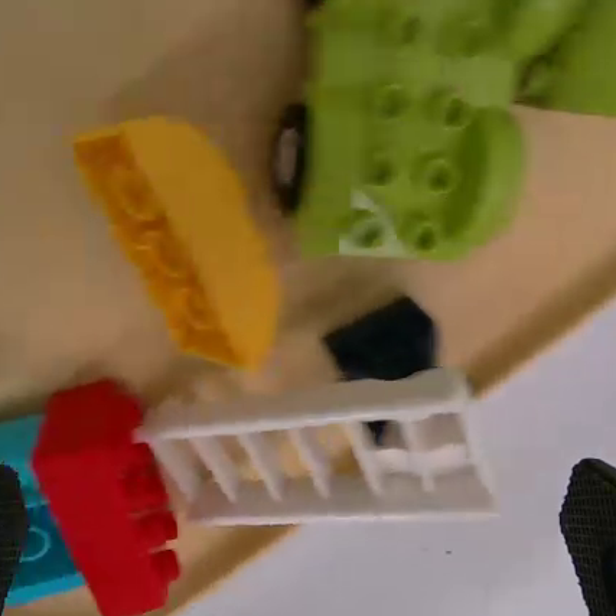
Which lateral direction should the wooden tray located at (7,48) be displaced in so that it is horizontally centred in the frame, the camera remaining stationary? right
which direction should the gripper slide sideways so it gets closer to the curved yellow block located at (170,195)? left
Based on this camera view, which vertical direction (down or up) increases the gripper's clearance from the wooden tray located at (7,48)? down
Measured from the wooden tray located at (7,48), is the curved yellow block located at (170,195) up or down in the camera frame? down
